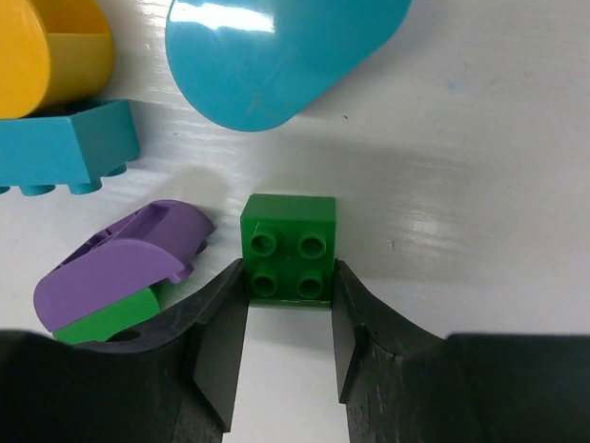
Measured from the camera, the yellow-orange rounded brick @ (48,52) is 0.093 metres away.
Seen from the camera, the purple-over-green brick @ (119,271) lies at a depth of 0.120 metres.
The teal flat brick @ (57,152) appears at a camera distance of 0.103 metres.
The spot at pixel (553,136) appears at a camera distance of 0.120 metres.
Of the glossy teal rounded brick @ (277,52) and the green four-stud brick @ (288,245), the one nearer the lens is the glossy teal rounded brick.
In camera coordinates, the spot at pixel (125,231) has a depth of 0.120 metres.
